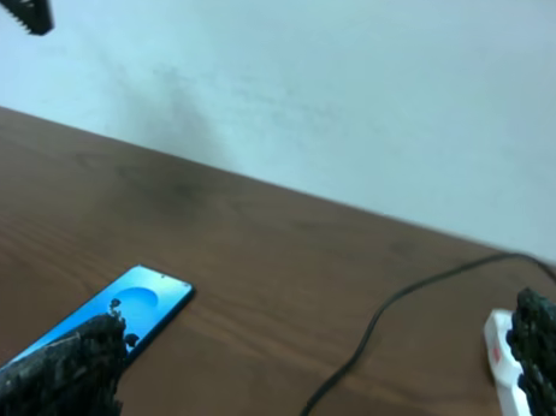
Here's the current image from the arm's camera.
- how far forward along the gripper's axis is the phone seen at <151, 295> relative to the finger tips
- 226 mm
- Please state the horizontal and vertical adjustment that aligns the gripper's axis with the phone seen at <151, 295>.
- Left 147 mm / down 167 mm
